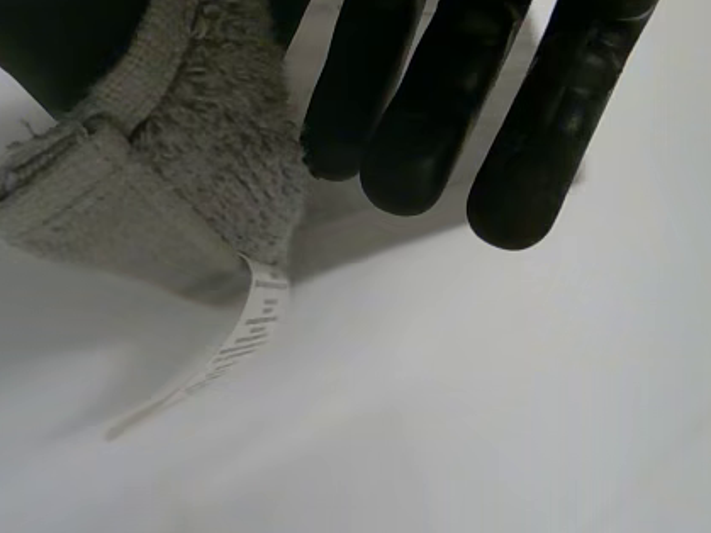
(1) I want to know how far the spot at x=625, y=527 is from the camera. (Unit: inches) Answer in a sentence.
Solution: The range from the camera to the spot at x=625, y=527 is 16 in.
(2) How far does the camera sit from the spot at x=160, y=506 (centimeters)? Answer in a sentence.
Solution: Measured from the camera, the spot at x=160, y=506 is 23 cm away.
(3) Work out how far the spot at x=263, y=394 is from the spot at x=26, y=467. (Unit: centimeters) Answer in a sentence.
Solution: The straight-line distance between the spot at x=263, y=394 and the spot at x=26, y=467 is 9 cm.
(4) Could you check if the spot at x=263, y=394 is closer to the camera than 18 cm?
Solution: no
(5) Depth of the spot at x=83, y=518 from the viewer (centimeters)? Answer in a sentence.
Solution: In this image, the depth of the spot at x=83, y=518 is roughly 21 cm.
